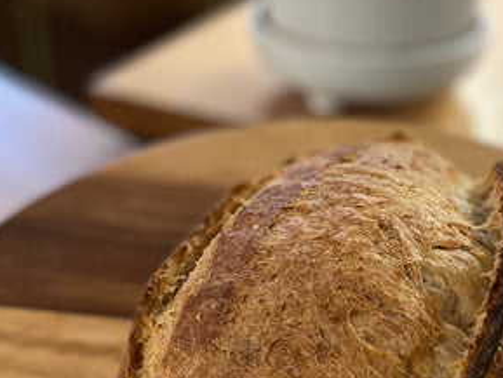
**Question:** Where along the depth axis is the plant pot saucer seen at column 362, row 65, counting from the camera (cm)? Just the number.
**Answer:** 75.9

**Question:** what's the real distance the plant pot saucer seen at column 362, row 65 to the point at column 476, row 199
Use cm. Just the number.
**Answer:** 18.9

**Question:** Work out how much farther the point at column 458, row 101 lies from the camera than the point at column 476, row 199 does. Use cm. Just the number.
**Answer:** 23.9

